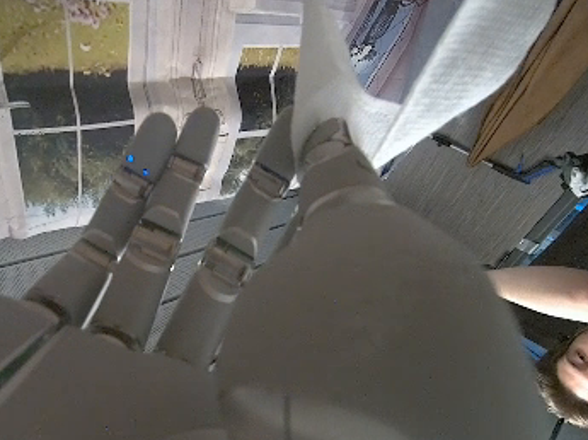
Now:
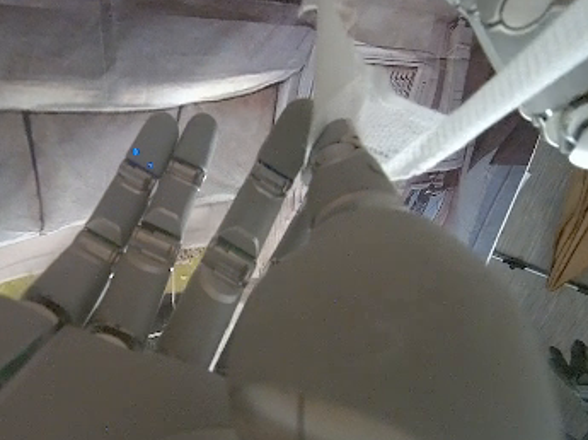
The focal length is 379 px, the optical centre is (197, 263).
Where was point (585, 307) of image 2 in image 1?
[494, 185]
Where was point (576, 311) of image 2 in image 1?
[486, 188]
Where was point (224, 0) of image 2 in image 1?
out of view
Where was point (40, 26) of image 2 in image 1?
out of view
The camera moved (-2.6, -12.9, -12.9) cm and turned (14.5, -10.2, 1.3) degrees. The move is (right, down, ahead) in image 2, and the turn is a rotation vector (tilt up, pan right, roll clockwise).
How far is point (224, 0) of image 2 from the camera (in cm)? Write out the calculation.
In image 1: out of view, so can't triangulate
Estimated depth ≈ 46.4 cm
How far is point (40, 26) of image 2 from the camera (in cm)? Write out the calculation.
In image 1: out of view, so can't triangulate
Estimated depth ≈ 40.3 cm
